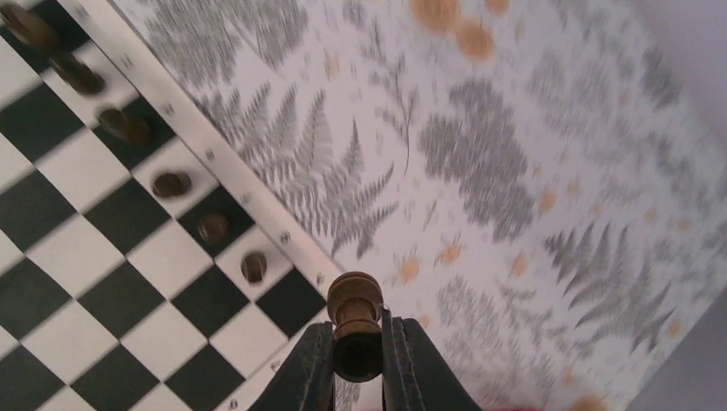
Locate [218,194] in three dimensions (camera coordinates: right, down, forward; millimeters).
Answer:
(-95, -7, 258)

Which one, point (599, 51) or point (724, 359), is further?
point (724, 359)

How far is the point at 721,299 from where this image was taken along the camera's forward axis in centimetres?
38.6

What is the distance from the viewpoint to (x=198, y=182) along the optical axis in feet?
0.835

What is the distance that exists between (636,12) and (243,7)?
333 millimetres

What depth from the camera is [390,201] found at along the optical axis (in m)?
0.292

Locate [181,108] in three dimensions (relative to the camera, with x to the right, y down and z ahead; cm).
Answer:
(-11.6, -6.2, 25.1)

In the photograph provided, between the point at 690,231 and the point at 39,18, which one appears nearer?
the point at 39,18

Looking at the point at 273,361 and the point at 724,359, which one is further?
the point at 724,359

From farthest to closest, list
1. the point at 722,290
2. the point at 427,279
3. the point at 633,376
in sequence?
the point at 722,290 → the point at 633,376 → the point at 427,279

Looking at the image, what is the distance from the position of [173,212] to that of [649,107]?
15.76 inches

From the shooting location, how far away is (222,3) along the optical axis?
257 mm

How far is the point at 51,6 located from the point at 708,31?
1.531 ft

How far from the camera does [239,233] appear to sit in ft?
0.861

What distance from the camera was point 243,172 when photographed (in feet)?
0.859

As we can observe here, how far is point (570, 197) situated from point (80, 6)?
37.5 cm

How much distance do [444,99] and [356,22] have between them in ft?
0.280

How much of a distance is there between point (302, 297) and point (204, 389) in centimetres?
8.6

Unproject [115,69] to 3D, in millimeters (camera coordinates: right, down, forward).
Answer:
(-152, -84, 240)

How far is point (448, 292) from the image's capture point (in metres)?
0.307

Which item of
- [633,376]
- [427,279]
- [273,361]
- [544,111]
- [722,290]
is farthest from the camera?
[722,290]

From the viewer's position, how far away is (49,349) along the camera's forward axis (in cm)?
23.4

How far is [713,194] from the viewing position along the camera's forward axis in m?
0.379
